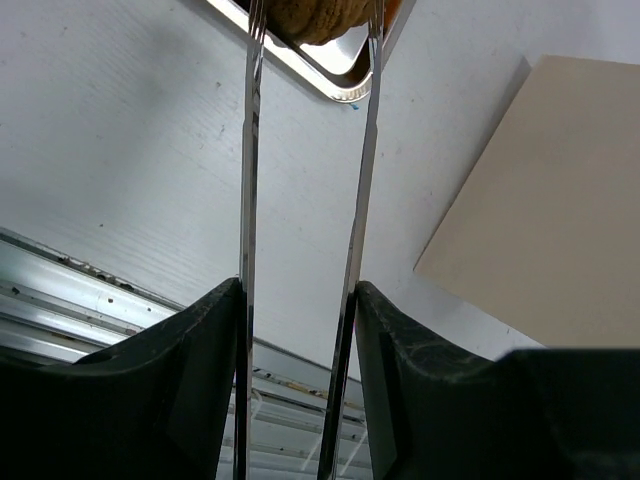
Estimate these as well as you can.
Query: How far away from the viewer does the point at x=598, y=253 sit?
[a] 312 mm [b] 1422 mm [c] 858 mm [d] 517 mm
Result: a
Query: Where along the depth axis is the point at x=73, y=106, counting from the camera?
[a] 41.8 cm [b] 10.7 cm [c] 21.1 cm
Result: c
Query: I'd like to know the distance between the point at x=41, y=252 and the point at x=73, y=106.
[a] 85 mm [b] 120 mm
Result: a
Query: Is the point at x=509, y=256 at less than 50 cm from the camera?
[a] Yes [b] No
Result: a
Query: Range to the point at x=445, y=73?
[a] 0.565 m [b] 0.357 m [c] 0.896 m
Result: b
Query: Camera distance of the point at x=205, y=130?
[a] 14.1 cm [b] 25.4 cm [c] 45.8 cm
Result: b
